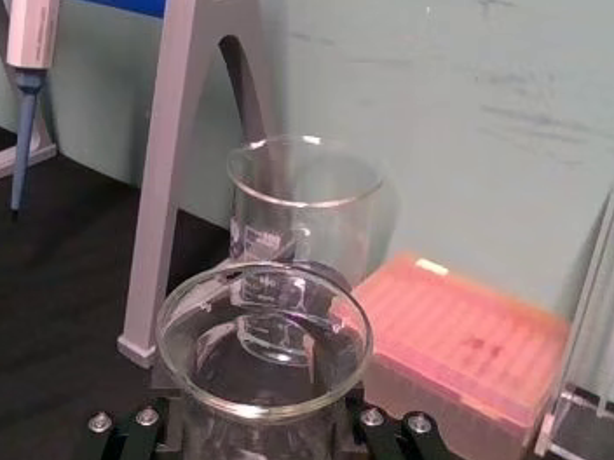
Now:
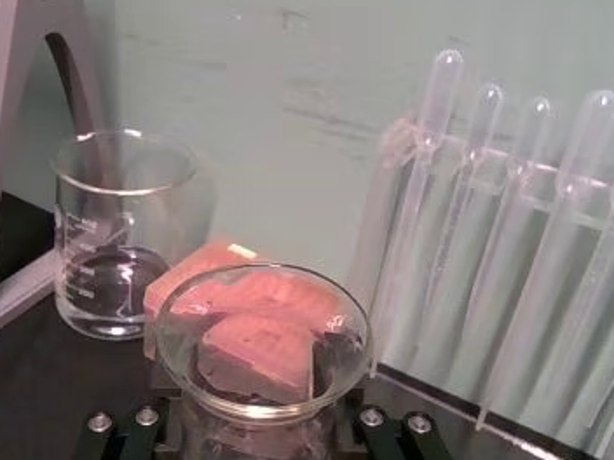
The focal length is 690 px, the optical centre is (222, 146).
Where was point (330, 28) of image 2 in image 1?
[543, 16]
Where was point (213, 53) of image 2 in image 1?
[398, 50]
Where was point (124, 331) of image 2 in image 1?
hidden
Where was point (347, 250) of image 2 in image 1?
[561, 268]
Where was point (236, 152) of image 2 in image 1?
[424, 159]
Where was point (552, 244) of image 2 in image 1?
out of view
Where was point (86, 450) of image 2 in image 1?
on the gripper
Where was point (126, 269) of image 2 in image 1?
hidden
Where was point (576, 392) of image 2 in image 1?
out of view
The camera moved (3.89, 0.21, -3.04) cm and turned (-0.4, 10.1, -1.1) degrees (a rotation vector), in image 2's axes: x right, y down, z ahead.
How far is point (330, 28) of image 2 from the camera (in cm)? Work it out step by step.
Same point in image 1: (543, 16)
Lens distortion: small
Without the rotation = (543, 16) rotated by (0.4, -10.1, 1.1) degrees = (408, 24)
Shift in x = 408 - 330 = 78 px
Pixels from centre = 408 - 222 = 186 px
Depth = (focal length * move right - pixels from centre * move ahead) / shift = (690 * 3.89 - 186 * (-3.04)) / 78 = (2684.1 - (-565.44)) / 78 = 3249.54 / 78 = 41.7 cm
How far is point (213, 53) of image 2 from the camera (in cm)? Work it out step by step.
Same point in image 1: (398, 50)
Lens distortion: small
Without the rotation = (398, 50) rotated by (0.4, -10.1, 1.1) degrees = (275, 50)
Shift in x = 275 - 213 = 62 px
Pixels from centre = 275 - 222 = 53 px
Depth = (focal length * move right - pixels from centre * move ahead) / shift = (690 * 3.89 - 53 * (-3.04)) / 62 = (2684.1 - (-161.12)) / 62 = 2845.22 / 62 = 45.9 cm
